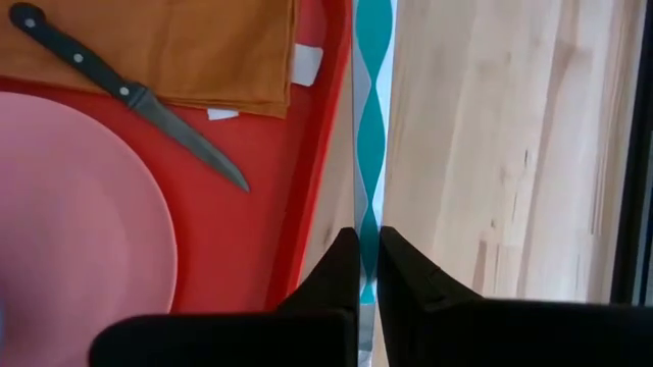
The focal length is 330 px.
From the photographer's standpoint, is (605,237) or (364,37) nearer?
(364,37)

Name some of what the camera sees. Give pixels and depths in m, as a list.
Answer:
- handle [368,219]: 0.104 m

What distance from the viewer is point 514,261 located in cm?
30.4

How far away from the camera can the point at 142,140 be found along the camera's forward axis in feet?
0.868

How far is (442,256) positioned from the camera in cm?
29.5

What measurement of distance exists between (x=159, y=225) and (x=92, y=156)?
0.074 metres

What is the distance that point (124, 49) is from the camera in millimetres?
259

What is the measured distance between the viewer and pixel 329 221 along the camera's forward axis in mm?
284

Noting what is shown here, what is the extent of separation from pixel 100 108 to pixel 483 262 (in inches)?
13.74

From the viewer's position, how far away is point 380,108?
100 mm

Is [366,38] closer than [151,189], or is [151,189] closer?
[366,38]

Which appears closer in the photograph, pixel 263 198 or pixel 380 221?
pixel 380 221

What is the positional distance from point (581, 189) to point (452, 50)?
0.183 metres

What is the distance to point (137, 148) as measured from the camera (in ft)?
0.864

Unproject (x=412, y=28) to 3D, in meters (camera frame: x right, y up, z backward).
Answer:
(0.076, 0.146, -0.308)

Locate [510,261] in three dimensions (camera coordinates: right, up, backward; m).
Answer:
(0.165, -0.070, -0.303)

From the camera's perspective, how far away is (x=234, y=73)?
26.6cm

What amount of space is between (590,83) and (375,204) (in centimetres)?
34.9
